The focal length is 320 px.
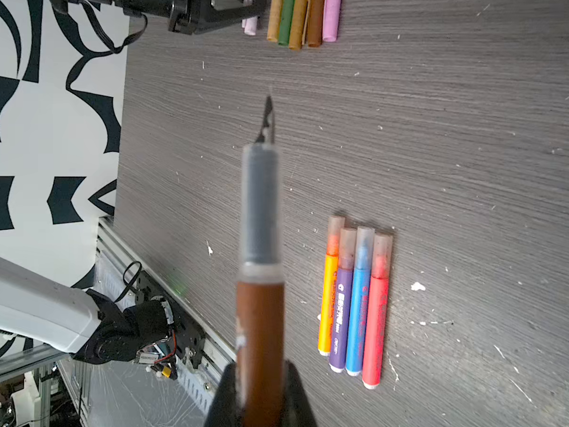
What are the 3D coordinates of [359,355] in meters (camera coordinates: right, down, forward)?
(0.068, 0.124, 0.308)

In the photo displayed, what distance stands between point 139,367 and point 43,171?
0.408 meters

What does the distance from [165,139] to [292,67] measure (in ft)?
0.873

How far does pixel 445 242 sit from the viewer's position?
0.264m

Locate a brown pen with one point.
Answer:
[261,328]

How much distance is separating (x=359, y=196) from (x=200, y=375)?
14.22 inches

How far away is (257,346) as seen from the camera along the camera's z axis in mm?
74

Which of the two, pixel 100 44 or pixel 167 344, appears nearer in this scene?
pixel 167 344

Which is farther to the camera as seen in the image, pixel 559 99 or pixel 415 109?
pixel 415 109

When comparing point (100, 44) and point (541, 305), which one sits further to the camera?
point (100, 44)

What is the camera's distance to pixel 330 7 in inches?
11.48

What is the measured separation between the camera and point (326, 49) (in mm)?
311

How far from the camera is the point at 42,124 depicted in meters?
0.561

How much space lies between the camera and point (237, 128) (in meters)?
0.399

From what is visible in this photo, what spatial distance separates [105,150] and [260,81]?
468 mm

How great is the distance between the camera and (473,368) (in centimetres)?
26.0

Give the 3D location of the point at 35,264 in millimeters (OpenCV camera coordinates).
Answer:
(-529, 101, 635)

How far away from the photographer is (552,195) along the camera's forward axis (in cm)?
22.2
